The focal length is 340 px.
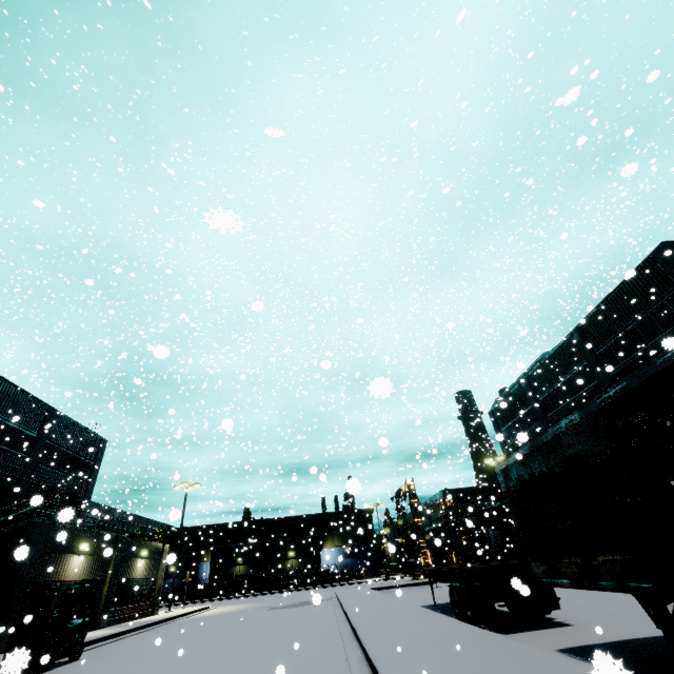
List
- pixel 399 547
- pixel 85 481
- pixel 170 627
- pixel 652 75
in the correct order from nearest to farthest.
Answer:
pixel 652 75 < pixel 170 627 < pixel 85 481 < pixel 399 547

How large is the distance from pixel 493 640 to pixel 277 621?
535 inches

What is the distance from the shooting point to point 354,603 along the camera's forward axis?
1736 centimetres

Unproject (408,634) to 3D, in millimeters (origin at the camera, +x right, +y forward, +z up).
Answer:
(1773, 8406, -7421)

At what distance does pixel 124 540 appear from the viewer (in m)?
23.5

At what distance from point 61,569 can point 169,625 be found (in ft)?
24.6

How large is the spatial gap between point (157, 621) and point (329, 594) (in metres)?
16.4

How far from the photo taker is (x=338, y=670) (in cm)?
718

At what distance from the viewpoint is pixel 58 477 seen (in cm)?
2858

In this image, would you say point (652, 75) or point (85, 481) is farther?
point (85, 481)

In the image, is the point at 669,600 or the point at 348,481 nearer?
the point at 348,481

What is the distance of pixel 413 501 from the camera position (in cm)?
3669

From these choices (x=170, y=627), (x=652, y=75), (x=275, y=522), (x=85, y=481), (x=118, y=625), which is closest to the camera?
(x=652, y=75)

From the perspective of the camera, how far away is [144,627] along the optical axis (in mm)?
19453

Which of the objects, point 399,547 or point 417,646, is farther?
point 399,547

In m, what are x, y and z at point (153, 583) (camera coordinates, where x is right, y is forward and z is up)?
(-15.00, 27.50, -20.15)

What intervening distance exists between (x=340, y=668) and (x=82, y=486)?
113 feet

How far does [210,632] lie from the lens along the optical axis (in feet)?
50.5

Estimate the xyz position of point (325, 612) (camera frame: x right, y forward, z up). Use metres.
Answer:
(-0.59, 17.88, -14.61)

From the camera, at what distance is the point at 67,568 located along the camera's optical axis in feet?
60.5

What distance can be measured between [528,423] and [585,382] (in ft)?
28.5

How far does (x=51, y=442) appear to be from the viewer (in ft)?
91.9

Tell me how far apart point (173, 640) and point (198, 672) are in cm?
803
